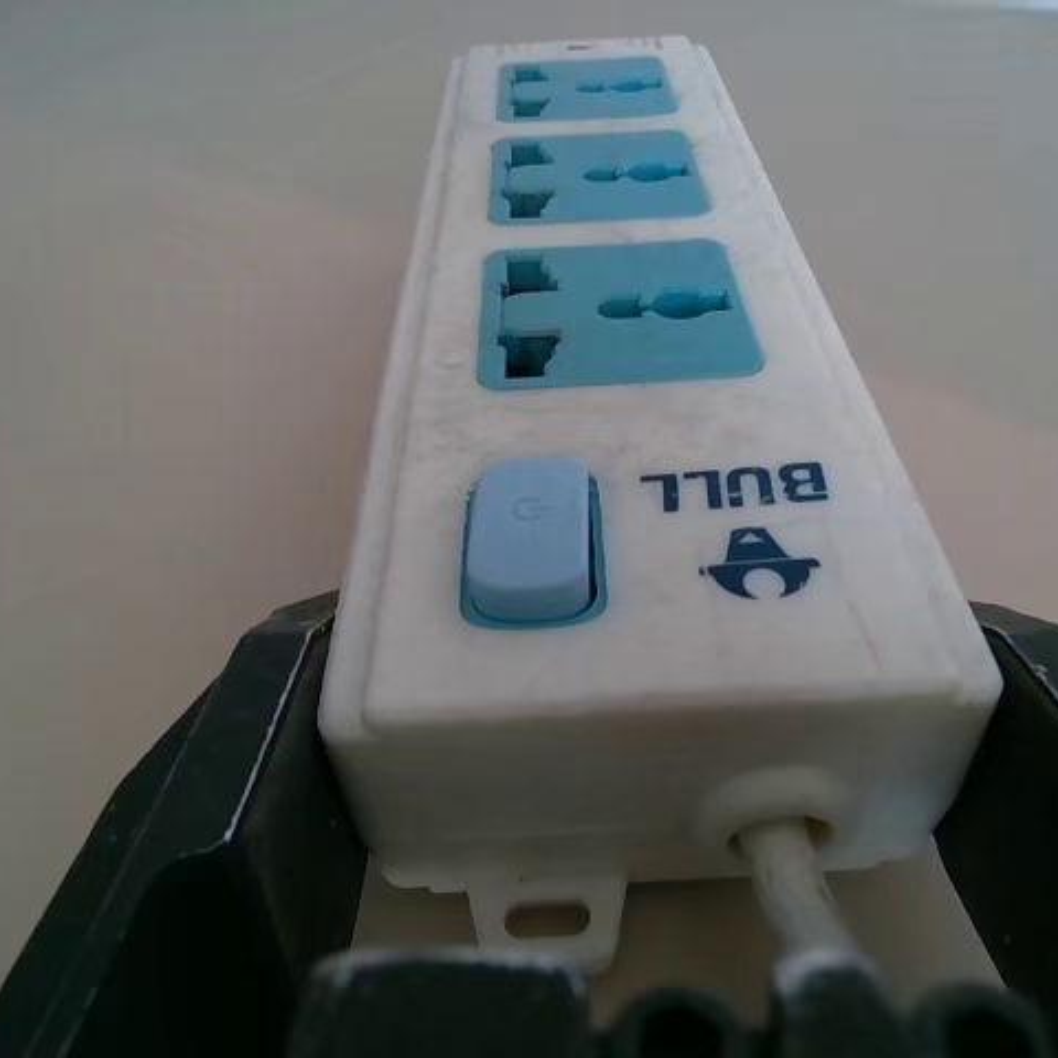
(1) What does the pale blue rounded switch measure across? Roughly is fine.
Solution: 1 cm
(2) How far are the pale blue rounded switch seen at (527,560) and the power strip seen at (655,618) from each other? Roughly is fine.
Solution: 1 cm
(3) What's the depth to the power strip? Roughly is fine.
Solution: 7 cm
